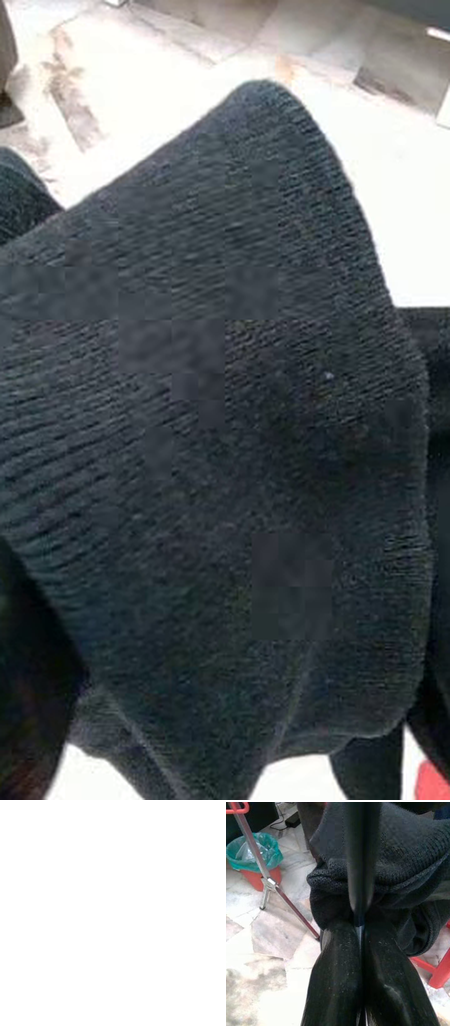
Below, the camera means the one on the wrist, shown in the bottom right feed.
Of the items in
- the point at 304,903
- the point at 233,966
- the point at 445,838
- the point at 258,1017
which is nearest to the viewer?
the point at 445,838

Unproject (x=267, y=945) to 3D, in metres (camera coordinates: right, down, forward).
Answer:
(-0.334, 0.150, 0.901)

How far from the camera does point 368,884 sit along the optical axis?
0.202 ft

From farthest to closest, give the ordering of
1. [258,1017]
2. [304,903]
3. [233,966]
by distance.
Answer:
1. [304,903]
2. [233,966]
3. [258,1017]

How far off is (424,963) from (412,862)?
0.80 metres

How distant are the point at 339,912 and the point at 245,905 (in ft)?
3.52

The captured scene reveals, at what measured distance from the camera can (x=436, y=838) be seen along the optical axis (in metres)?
0.07

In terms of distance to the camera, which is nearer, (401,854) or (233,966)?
(401,854)

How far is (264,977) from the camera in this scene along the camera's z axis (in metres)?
0.82

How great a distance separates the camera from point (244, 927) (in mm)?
957

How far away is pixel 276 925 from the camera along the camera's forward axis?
96.1 cm

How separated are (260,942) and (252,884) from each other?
1.150 feet

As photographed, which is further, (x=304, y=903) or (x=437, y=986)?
(x=304, y=903)

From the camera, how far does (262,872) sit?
2.433 feet

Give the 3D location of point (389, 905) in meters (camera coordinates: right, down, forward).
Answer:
(0.026, -0.004, 0.094)

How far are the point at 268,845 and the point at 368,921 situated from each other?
1.13 m

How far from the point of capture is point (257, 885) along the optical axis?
105.5cm

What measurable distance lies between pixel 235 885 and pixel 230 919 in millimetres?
249

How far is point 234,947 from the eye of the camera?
0.90 meters

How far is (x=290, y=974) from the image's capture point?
0.82 meters

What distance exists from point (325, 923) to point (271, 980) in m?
0.81

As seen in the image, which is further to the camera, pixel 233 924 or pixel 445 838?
pixel 233 924

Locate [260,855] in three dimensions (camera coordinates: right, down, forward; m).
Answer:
(-0.282, -0.215, 0.690)
